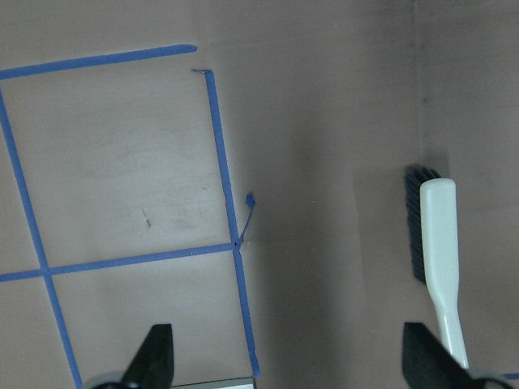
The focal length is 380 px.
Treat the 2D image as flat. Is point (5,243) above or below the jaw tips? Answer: above
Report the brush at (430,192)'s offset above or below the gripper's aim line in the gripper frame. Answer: up 1.3 inches
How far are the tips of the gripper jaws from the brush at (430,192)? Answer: 12.2 inches
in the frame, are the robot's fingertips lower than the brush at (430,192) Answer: yes
